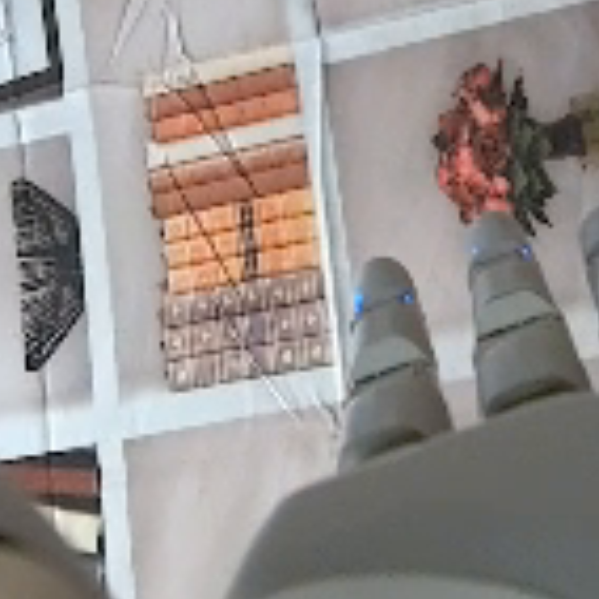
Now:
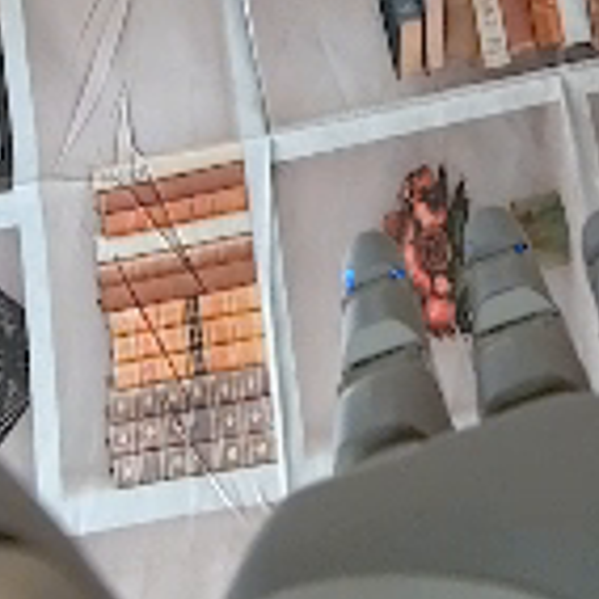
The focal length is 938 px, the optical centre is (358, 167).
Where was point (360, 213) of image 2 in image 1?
[414, 113]
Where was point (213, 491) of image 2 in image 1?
[268, 394]
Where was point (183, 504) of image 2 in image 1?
[238, 407]
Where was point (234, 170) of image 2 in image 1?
[284, 73]
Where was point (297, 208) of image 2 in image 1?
[350, 110]
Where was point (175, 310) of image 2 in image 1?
[229, 214]
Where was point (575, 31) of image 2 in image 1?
out of view
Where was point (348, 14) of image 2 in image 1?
out of view
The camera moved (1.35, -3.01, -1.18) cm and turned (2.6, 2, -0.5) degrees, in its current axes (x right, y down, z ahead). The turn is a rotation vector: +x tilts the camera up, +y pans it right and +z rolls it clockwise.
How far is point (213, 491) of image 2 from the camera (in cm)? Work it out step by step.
Match in image 1: (268, 394)
Lens distortion: small, but non-square pixels can throw off triangulation
Depth ≈ 57.0 cm
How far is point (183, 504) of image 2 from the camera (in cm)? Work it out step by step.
Match in image 1: (238, 407)
Lens distortion: small, but non-square pixels can throw off triangulation
Depth ≈ 57.1 cm
